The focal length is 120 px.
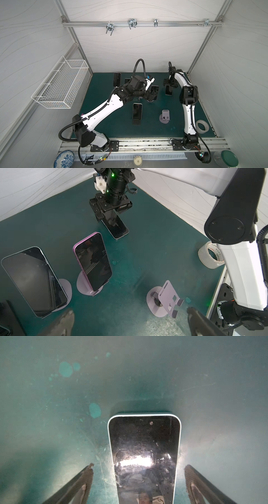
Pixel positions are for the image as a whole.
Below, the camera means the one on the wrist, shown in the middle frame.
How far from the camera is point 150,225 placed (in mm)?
526

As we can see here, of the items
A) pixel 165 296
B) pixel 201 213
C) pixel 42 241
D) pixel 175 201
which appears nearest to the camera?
pixel 165 296

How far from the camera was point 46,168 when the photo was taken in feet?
1.360

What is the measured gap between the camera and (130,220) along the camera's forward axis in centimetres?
51.7

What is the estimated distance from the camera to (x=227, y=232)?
0.190 m

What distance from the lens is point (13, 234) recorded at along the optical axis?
38.6 cm

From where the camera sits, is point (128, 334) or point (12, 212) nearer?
point (128, 334)

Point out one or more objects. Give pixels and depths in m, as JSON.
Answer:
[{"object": "purple phone", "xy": [93, 261], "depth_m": 0.282}]

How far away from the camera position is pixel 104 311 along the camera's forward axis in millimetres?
351

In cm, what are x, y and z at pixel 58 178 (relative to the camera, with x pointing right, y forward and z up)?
(-31.2, 47.4, 28.4)

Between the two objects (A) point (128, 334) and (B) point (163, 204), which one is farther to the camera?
(B) point (163, 204)

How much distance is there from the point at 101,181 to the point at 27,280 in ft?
1.109

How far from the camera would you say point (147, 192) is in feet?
2.207

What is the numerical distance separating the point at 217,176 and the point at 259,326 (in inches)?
13.11

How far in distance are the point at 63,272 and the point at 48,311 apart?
120 mm

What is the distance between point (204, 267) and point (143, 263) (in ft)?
0.821

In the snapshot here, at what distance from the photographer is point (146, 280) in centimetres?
41.7

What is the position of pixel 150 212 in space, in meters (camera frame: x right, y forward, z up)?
(0.078, 0.562, 0.176)
